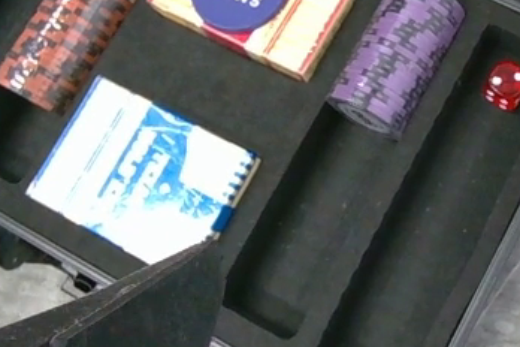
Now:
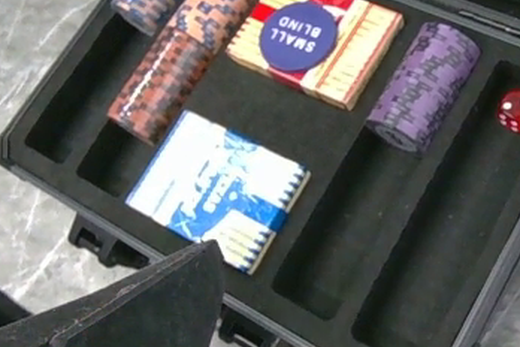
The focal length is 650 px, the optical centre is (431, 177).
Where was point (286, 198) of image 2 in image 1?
[231, 191]
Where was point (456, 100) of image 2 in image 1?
[436, 73]
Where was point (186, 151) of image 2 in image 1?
[101, 130]
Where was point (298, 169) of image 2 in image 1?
[245, 157]
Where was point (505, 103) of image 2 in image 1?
[494, 78]
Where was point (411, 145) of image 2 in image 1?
[383, 127]
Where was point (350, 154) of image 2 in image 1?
[308, 137]
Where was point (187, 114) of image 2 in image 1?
[100, 81]
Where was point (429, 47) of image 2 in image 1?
[405, 7]
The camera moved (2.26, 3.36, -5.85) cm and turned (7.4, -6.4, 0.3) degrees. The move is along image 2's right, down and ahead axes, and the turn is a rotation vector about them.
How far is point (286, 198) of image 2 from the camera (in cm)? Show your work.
In image 1: (231, 191)
Lens distortion: small
Corrected for the turn = (231, 191) rotated by (-7.4, 6.4, -0.3) degrees = (307, 275)
Parallax in y = 275 - 198 = 77 px
Pixels from centre = 275 - 177 = 98 px
Depth = (focal length * move down - pixels from centre * move ahead) / parallax = (650 * 3.36 - 98 * (-5.85)) / 77 = (2184 - (-573.3)) / 77 = 2757.3 / 77 = 35.8 cm
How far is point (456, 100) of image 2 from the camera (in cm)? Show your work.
In image 1: (436, 73)
Lens distortion: small
Corrected for the turn = (436, 73) rotated by (-7.4, 6.4, -0.3) degrees = (508, 157)
Parallax in y = 157 - 100 = 57 px
Pixels from centre = 157 - 177 = -20 px
Depth = (focal length * move down - pixels from centre * move ahead) / parallax = (650 * 3.36 - (-20) * (-5.85)) / 57 = (2184 - 117) / 57 = 2067 / 57 = 36.3 cm
